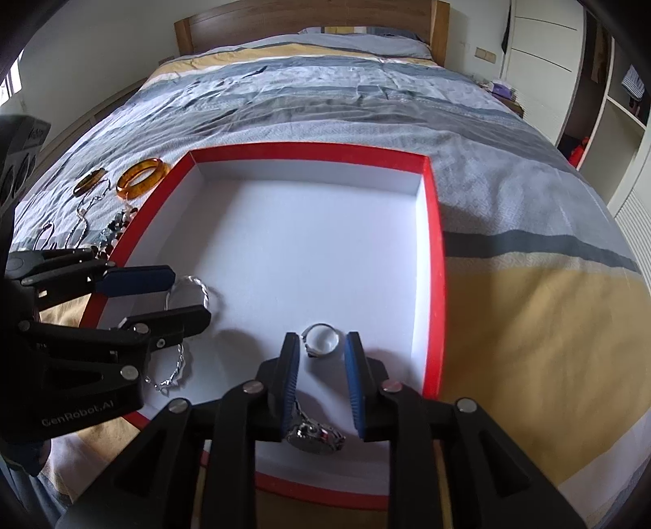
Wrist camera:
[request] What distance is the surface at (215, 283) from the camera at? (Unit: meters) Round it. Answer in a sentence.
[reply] The camera is separated from the surface at (215, 283) by 0.15 m.
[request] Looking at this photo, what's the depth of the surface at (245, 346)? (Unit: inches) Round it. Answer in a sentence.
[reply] From the lens, the surface at (245, 346) is about 5 in away.
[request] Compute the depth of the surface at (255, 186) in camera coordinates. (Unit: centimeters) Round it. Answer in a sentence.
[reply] In camera coordinates, the surface at (255, 186) has a depth of 20 cm.
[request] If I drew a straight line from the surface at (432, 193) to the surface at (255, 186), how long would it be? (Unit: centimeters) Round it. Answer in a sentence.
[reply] The vector from the surface at (432, 193) to the surface at (255, 186) has a length of 14 cm.
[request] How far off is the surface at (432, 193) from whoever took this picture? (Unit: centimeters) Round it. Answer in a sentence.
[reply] The distance from the camera to the surface at (432, 193) is 14 cm.
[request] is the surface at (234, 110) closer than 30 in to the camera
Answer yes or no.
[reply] yes
